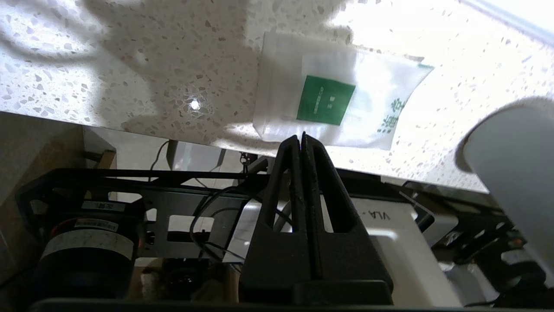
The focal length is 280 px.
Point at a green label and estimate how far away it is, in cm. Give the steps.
Location: (326, 96)
Opposite edges: (301, 96), (346, 106)
Size in the image = sqrt((346 - 301)^2 + (106 - 96)^2) = 46 px
Real size: about 2.7 cm
Depth = focal length * real size / size in the image = 280 * 2.7 / 46 = 16.4 cm
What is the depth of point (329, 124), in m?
0.175
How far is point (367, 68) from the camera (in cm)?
15.2
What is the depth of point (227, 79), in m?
0.157
